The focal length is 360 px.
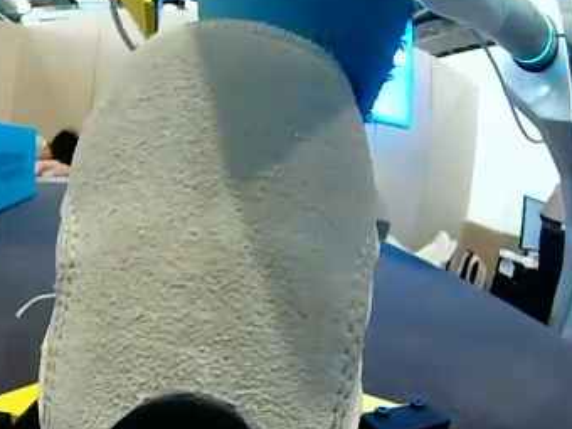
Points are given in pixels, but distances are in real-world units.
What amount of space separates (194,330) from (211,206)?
2.0cm

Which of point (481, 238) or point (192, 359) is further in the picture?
point (481, 238)

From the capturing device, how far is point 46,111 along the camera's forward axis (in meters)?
2.039

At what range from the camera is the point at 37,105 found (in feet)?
6.629

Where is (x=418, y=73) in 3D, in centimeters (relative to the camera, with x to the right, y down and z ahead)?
(103.3, -103.6, 238.3)

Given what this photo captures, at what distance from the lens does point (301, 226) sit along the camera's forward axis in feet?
0.191

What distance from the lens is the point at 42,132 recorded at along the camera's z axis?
6.725 ft

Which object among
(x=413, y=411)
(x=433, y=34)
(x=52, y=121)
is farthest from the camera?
(x=433, y=34)

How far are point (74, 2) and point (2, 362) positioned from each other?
5499 mm

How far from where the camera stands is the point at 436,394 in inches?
6.78

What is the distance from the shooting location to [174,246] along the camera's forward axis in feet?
0.171

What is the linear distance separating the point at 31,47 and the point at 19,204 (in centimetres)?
237.6

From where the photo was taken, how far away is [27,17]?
357.6cm

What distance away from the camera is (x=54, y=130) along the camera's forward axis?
206.5 centimetres

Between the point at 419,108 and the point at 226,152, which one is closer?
the point at 226,152

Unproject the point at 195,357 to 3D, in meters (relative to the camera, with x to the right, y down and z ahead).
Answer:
(-0.013, 0.022, 0.049)

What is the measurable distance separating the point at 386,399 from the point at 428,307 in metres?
0.179

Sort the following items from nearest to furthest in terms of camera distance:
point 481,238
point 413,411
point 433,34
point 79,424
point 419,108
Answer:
point 79,424 → point 413,411 → point 419,108 → point 481,238 → point 433,34

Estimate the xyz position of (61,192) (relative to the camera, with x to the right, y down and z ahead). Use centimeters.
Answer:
(-47.8, -5.8, 65.9)

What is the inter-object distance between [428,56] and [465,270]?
1.673m

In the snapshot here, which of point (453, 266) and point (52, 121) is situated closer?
point (52, 121)

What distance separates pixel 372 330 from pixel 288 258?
0.705ft

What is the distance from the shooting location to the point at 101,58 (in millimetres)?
2059
